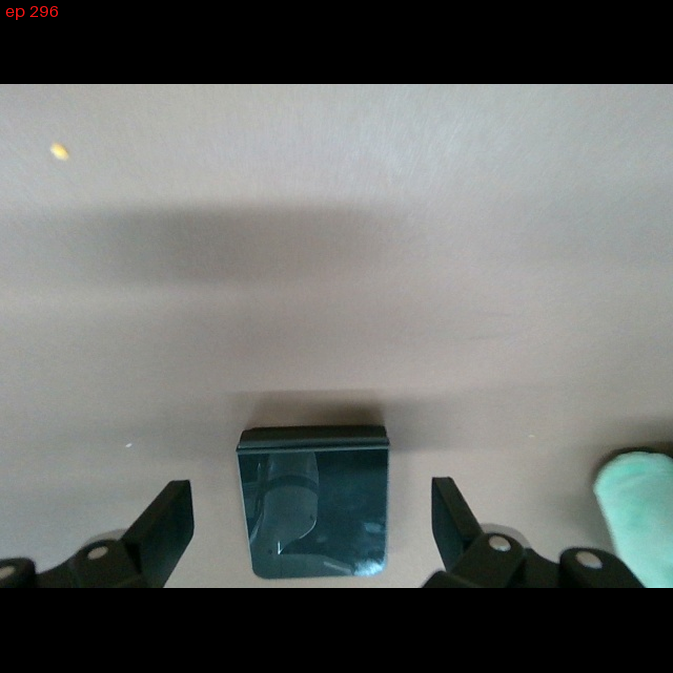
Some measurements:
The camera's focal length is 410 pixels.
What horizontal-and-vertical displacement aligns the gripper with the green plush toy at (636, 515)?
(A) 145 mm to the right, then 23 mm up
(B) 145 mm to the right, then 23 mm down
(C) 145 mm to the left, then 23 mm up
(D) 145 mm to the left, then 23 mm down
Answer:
B
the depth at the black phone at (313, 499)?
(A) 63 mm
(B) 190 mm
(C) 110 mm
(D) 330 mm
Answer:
B
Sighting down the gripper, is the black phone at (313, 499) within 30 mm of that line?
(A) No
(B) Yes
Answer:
B
